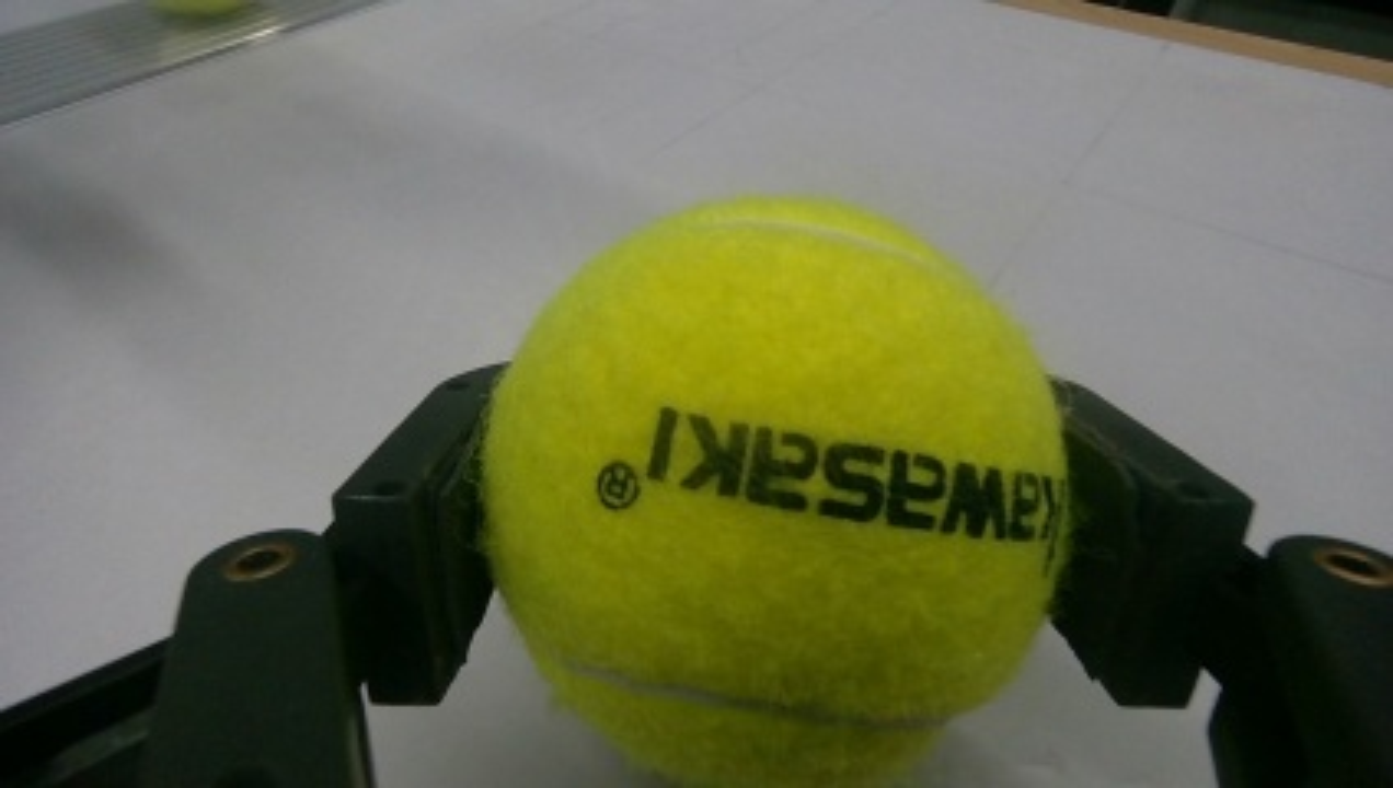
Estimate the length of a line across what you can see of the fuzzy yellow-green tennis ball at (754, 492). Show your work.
True size ≈ 5.0 cm
Opposite edges: (484, 492), (1062, 492)
Size in pixels = 1062 − 484 = 578 px
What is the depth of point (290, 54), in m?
0.30
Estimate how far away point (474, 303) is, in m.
0.19
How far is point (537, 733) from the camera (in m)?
0.12
